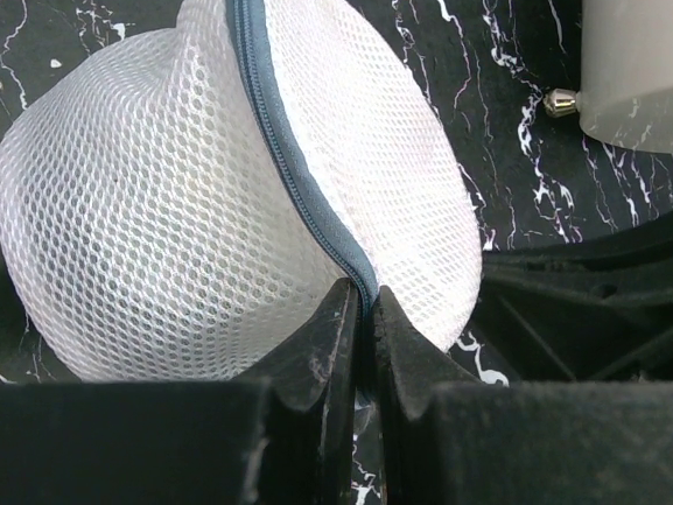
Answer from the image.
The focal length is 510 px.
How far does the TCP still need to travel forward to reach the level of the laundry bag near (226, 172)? Around 2.4 centimetres.
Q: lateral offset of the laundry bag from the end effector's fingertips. 4.0 centimetres left.
